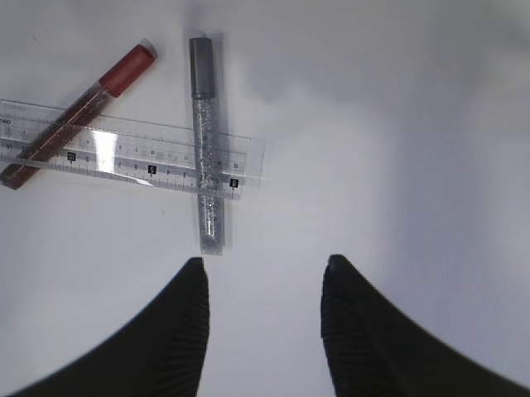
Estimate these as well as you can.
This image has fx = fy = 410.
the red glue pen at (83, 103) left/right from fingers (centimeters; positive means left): 10.3
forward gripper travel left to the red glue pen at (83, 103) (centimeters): 14.2
